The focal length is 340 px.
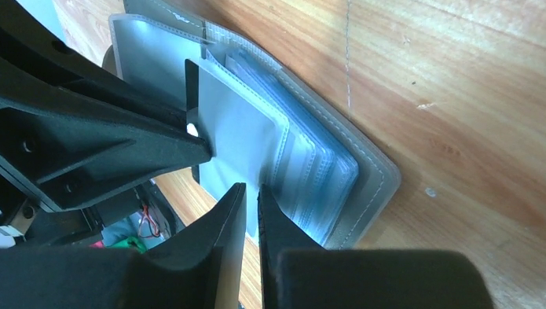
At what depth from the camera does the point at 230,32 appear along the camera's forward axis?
0.454 feet

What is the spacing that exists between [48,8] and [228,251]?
578 mm

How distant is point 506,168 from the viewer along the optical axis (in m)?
0.08

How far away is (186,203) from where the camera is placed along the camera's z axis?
1.066 ft

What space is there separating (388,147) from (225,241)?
0.06 m

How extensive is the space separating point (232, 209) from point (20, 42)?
11.5 centimetres

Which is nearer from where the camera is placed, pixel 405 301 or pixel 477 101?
pixel 405 301

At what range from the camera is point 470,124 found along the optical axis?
0.08 metres

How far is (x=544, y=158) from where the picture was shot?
0.236ft

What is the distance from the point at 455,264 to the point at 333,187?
0.271 ft

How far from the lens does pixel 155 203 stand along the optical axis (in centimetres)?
40.7

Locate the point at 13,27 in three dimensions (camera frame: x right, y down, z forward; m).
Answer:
(-0.109, -0.053, 0.136)

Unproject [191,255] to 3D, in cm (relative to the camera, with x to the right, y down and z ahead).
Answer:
(-1.8, 2.1, 7.2)

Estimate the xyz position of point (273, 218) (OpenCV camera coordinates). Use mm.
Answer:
(0, 19, 100)

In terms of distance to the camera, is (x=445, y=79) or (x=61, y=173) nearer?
(x=445, y=79)

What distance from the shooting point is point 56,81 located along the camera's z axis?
147mm

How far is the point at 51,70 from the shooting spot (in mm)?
144

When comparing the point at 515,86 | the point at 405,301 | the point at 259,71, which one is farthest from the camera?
the point at 259,71

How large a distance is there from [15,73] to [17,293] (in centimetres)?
13.4

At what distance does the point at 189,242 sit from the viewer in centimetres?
8.2

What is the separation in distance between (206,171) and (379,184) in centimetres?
10.9

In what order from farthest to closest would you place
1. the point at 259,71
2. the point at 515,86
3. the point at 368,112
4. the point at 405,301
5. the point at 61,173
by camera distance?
the point at 61,173, the point at 259,71, the point at 368,112, the point at 515,86, the point at 405,301

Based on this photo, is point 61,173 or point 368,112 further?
point 61,173
